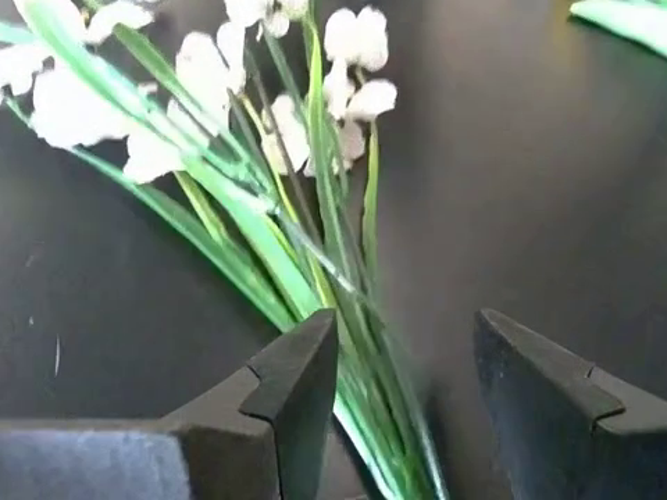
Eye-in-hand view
Say whether the green stems seen at 364,364 sits closer to the lens than the spot at pixel 350,154 does. Return a boolean. True
Is the spot at pixel 388,52 set back farther from the camera than the spot at pixel 248,90? Return a boolean. True
Need to know if the spot at pixel 264,460 is further from the camera than the spot at pixel 295,186. Return a boolean. False
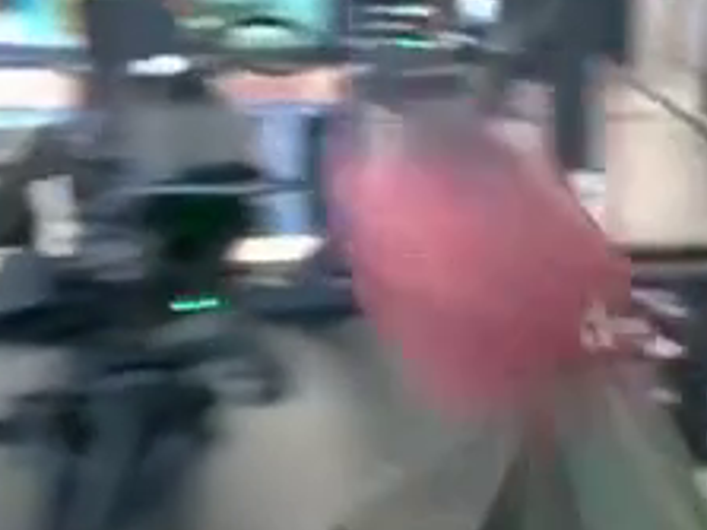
Say whether the spot at pixel 128,71 sits closer to the lens than the spot at pixel 150,436 does. Return a boolean. False
Is the spot at pixel 204,119 set back farther from the camera than the spot at pixel 366,404? Return a boolean. False
Need to know if the spot at pixel 673,515 is further from the camera than the spot at pixel 375,401. Return a boolean. False
